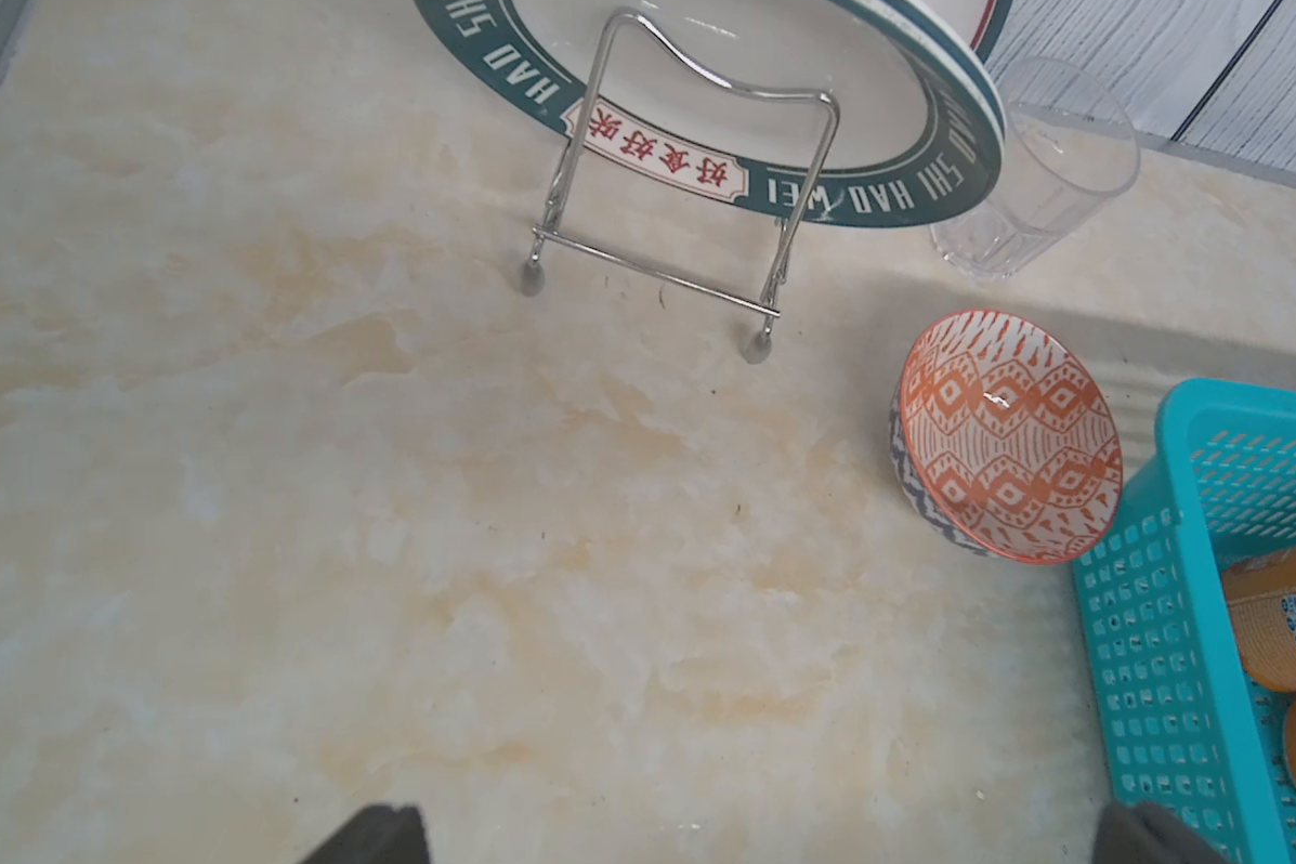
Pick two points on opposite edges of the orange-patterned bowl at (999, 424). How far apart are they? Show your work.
True size ≈ 10.5 cm
Edge pixels: (980, 551), (1040, 328)
Apparent size = √((1040 − 980)² + (551 − 328)²) = 231 px
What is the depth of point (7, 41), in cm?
31.6
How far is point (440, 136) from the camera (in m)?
0.352
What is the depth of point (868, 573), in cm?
33.8
